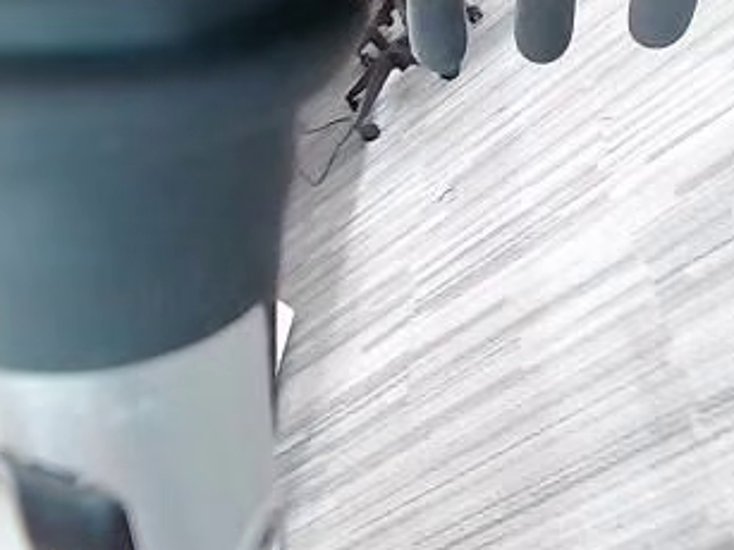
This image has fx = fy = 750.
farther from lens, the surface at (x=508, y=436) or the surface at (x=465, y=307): the surface at (x=465, y=307)
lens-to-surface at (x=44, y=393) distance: 6.3 centimeters
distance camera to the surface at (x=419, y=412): 113.2 centimeters
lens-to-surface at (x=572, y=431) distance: 89.1 centimeters
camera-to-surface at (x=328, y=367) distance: 142.6 centimeters
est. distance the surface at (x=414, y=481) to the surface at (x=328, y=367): 42.0 centimeters
